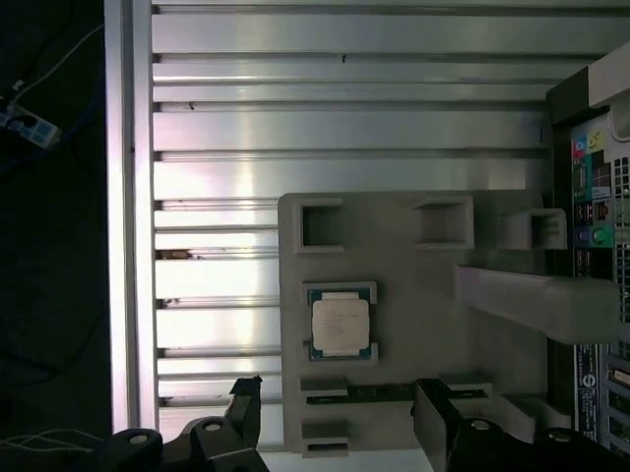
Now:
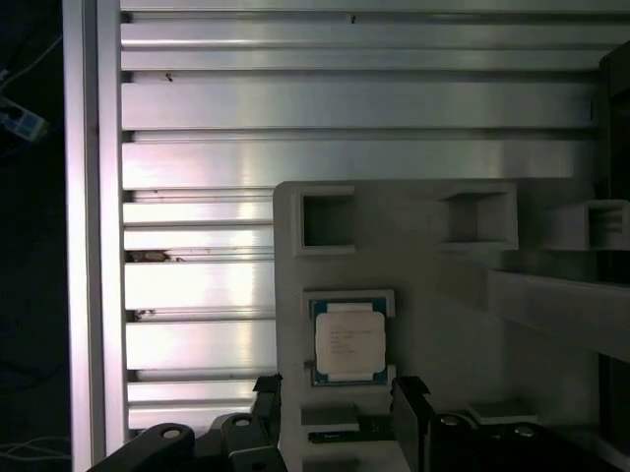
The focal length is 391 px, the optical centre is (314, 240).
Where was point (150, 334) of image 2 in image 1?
[175, 319]
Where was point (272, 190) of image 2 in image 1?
[276, 200]
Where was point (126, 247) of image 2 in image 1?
[156, 247]
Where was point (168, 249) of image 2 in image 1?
[191, 248]
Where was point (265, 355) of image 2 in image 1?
[271, 336]
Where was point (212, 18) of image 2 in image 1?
[227, 58]
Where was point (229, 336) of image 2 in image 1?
[241, 321]
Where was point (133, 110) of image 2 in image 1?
[162, 134]
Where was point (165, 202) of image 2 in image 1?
[189, 209]
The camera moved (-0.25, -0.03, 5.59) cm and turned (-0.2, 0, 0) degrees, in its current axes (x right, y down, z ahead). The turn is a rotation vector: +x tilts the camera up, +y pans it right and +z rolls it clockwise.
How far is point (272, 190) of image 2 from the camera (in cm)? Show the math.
In image 1: (276, 200)
Lens distortion: small
Corrected for the turn = (276, 200) rotated by (0.2, 0, 0) degrees = (276, 199)
Disparity in y = 199 - 190 = 9 px, too small to triangulate
Estimated depth ≈ 26.2 cm
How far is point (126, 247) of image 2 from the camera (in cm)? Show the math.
In image 1: (156, 247)
Lens distortion: small
Corrected for the turn = (156, 247) rotated by (0.2, 0, 0) degrees = (156, 246)
Disparity in x = 156 - 126 = 30 px
Pixels from centre = 156 - 314 = -158 px
Depth = (focal length · move right - pixels from centre · move ahead) / disparity = (391 · (-0.25) - (-158) · 5.59) / 30 = (-97.75 - (-883.22)) / 30 = 785.47 / 30 = 26.2 cm
